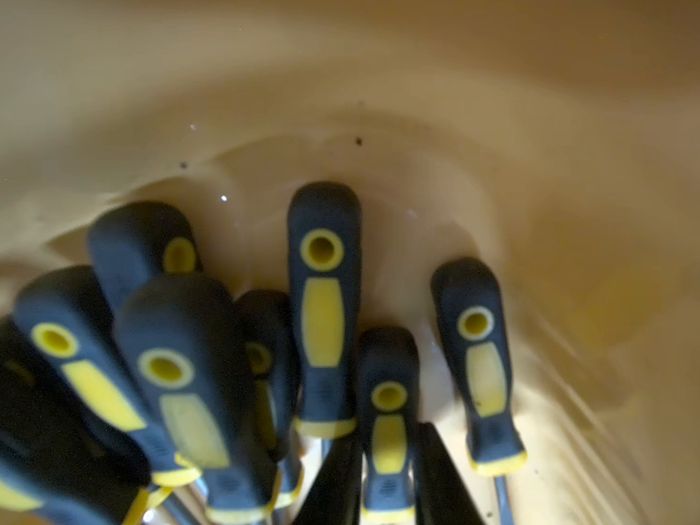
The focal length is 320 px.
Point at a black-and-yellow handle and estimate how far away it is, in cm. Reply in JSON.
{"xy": [465, 284], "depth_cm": 7.1}
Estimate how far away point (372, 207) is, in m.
0.074
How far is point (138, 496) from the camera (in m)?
0.086
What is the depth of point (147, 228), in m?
0.063
